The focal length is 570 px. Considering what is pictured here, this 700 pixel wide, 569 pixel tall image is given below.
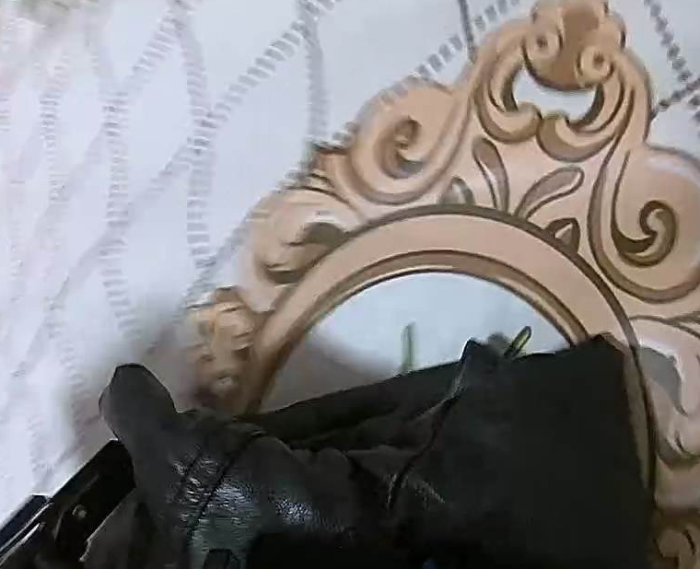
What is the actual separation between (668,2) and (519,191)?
8.0 centimetres

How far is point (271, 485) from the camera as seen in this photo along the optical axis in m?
0.117

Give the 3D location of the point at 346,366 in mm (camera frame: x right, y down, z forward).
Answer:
(-1, 27, 186)

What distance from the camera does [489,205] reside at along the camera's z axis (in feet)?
0.530

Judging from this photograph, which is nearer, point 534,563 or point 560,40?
point 534,563

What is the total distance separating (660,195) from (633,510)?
0.266 ft

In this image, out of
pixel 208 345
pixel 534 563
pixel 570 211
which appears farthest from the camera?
pixel 208 345

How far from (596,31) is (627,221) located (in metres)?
0.059

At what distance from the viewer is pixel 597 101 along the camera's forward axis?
0.472 ft

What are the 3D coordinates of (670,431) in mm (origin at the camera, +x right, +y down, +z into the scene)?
(85, 34, 128)

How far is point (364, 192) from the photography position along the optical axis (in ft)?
0.616

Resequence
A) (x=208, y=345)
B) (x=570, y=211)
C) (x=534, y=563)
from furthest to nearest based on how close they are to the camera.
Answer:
(x=208, y=345), (x=570, y=211), (x=534, y=563)

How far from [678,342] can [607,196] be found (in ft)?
0.140

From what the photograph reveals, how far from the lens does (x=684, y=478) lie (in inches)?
4.89

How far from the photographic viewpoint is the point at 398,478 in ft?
0.379

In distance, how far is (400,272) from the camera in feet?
0.582

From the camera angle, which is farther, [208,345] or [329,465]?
[208,345]

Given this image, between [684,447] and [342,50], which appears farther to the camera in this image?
[342,50]

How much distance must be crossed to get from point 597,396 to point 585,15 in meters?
0.112

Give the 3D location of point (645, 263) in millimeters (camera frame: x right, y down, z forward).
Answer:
(77, -9, 135)

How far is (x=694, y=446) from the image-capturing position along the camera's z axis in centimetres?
12.4

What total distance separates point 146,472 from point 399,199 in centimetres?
11.1

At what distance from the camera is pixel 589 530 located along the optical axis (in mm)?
106
